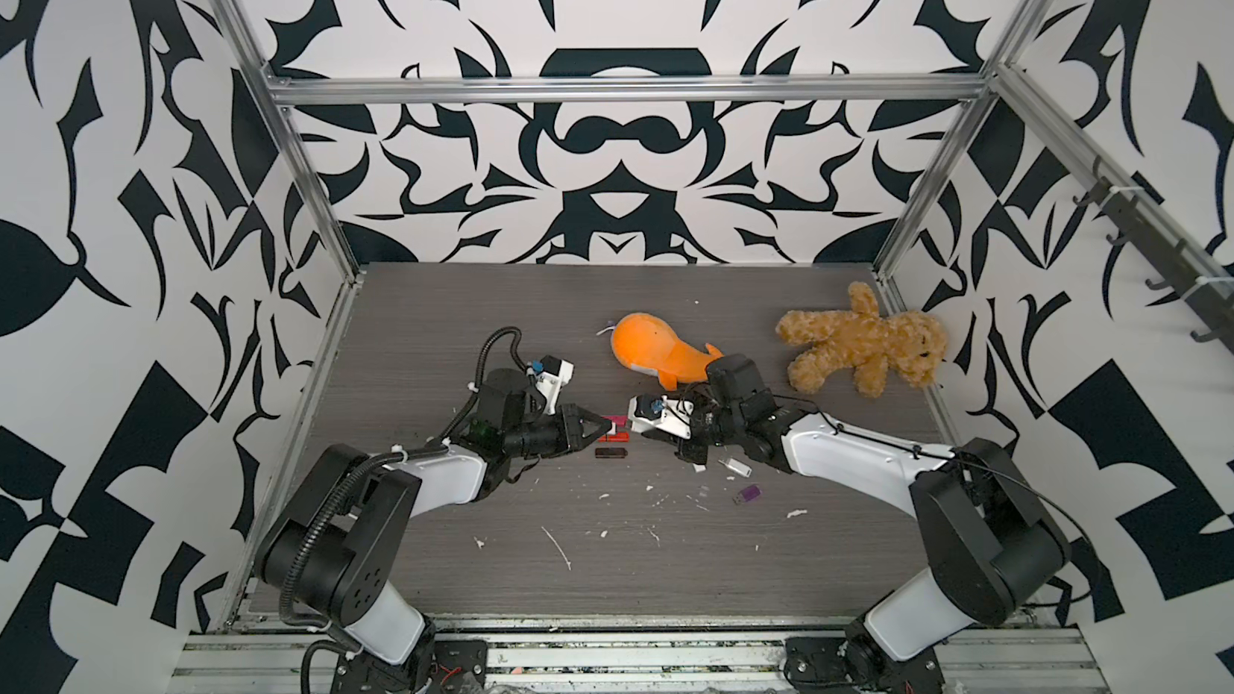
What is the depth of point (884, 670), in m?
0.656
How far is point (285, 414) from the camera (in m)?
1.026
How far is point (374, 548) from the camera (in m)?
0.458
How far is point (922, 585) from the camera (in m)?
0.547
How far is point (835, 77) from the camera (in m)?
0.948
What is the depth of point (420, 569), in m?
0.853
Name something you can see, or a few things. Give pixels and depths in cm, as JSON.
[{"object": "white usb drive long", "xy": [734, 466], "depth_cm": 93.4}, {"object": "brown teddy bear", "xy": [909, 346], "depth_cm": 100.0}]
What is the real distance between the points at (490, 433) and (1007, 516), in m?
0.549
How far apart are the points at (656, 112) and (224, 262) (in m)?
0.740
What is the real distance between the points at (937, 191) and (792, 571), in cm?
76.7
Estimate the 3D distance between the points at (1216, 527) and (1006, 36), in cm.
71.9
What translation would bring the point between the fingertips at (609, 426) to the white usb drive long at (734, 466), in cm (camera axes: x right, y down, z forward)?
20.9, 7.6, 6.1
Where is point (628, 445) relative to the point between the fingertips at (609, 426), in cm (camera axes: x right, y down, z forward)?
3.5, 4.8, 9.2
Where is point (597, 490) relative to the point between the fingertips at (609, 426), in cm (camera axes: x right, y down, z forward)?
-1.8, 11.2, 4.7
